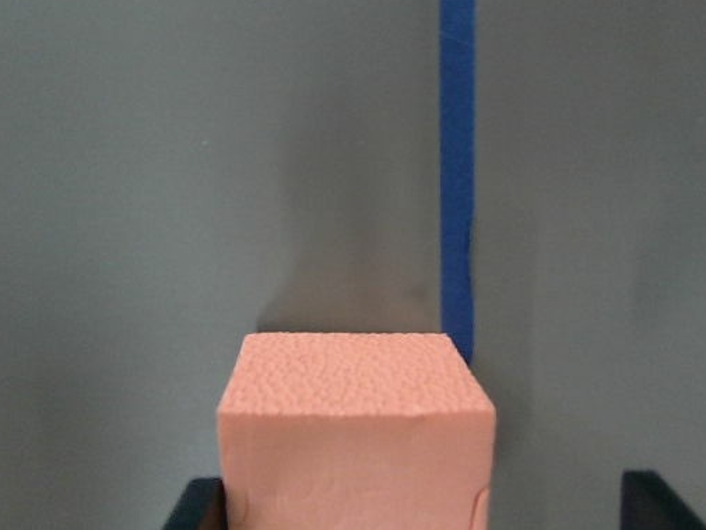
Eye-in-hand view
Range to the surface at (583, 102) in millimetres? Just the number. 181
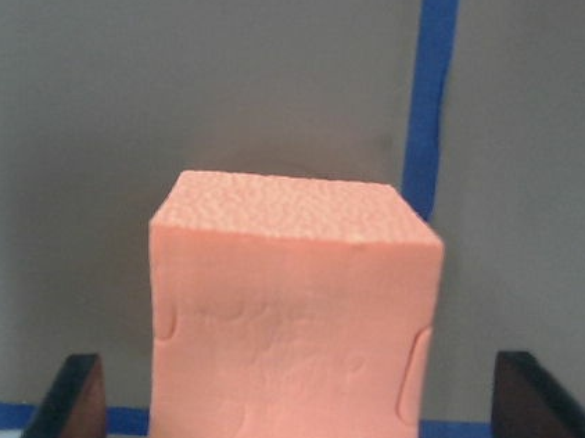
Range to the surface at (103, 74) in millimetres? Just the number. 175
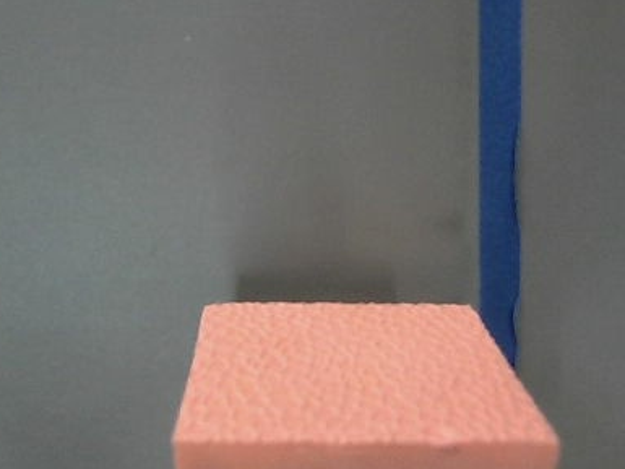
Range to the surface at (20, 167) in millimetres? Just the number. 177
